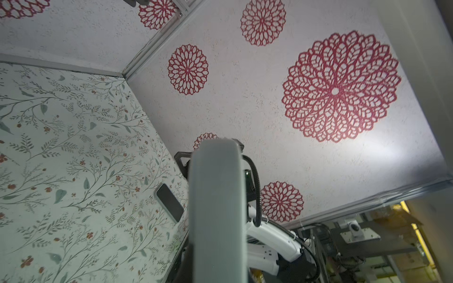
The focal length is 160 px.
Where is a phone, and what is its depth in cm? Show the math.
Pixel: (164, 196)
Opposite edges: (157, 187), (180, 218)
Apparent span = sqrt((180 - 157)^2 + (218 - 187)^2) = 39 px
Actual span ≈ 15.4 cm
Distance = focal length * actual span / apparent span = 160 * 15.4 / 39 = 63.2 cm
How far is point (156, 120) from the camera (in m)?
0.858
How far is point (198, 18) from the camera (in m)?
0.682
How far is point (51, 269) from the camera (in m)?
0.316
